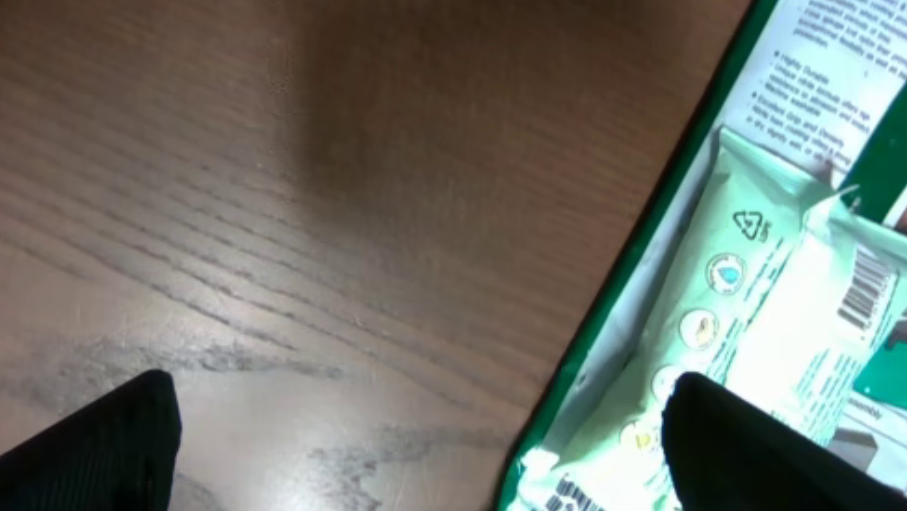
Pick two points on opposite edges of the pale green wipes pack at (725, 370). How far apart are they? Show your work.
Physical size ≈ 7.0 cm
Endpoints: (645, 325), (833, 431)
Size in the image = √((833 − 645)² + (431 − 325)²) = 216 px
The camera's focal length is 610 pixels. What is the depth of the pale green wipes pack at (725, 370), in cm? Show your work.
Depth = focal length × physical size ÷ size in the image = 610 × 7.0 ÷ 216 = 19.8 cm
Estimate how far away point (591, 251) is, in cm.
21.0
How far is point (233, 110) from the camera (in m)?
0.19
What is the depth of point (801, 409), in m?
0.19
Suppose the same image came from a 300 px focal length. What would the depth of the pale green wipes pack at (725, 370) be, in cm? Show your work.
Depth = focal length × physical size ÷ size in the image = 300 × 7.0 ÷ 216 = 9.7 cm
